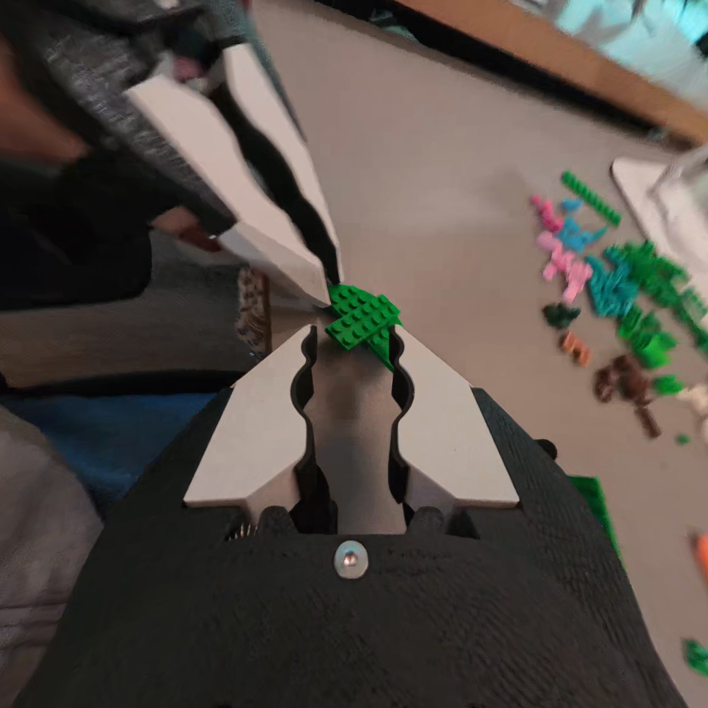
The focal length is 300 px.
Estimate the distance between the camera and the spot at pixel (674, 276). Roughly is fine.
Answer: approx. 13 inches
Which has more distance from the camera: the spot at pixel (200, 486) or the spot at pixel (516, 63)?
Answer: the spot at pixel (516, 63)
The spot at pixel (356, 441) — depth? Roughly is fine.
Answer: approx. 6 inches
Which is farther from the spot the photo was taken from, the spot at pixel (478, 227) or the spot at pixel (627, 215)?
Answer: the spot at pixel (627, 215)
